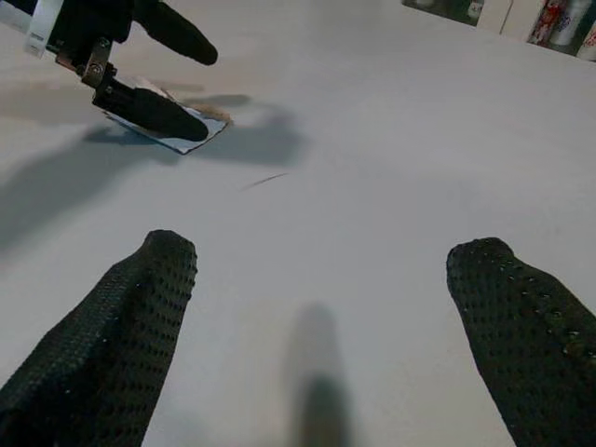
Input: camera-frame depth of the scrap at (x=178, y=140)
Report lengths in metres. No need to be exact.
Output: 0.27
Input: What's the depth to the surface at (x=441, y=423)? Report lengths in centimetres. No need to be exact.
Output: 13
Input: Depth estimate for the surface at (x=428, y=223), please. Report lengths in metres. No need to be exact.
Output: 0.21
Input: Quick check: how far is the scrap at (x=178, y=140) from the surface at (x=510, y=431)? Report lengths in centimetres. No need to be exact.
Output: 25
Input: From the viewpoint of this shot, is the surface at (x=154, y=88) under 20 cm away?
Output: No
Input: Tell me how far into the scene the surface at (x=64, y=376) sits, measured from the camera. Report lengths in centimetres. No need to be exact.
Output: 6
